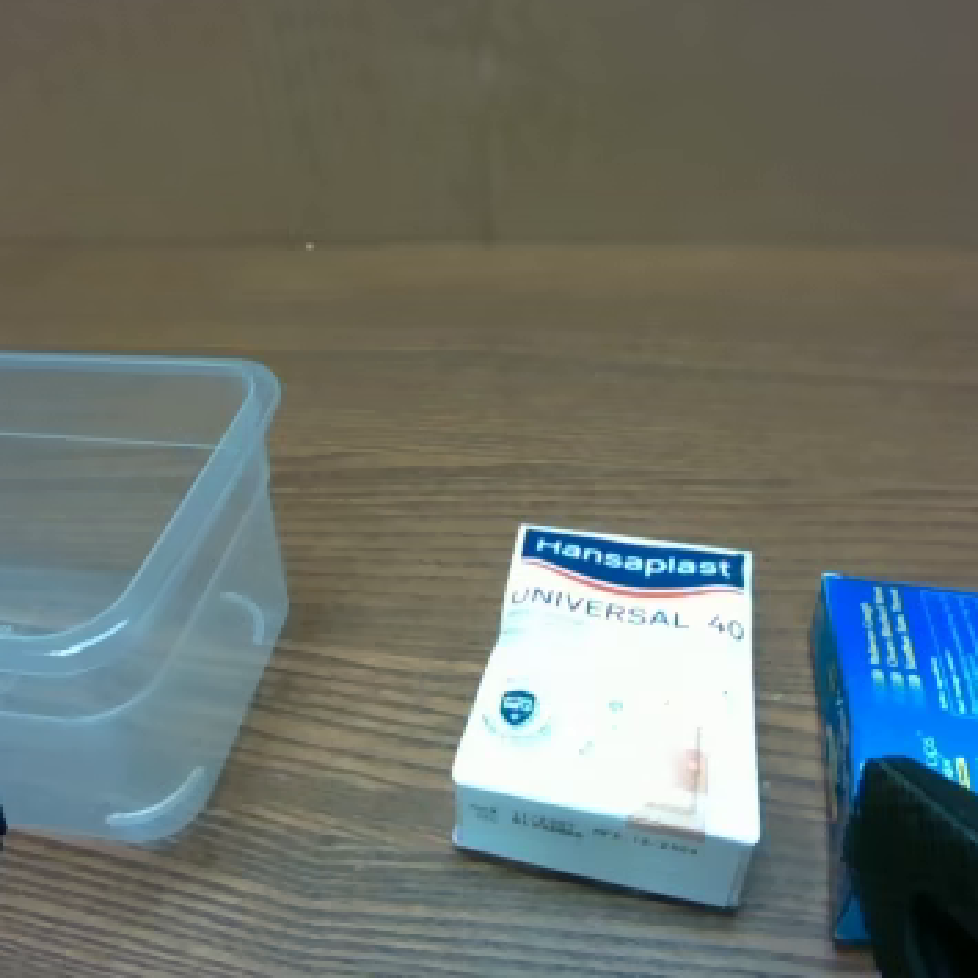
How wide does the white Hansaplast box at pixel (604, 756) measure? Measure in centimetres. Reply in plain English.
Around 7.5 centimetres across.
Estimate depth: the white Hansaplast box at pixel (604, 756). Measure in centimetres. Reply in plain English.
Around 23.9 centimetres.
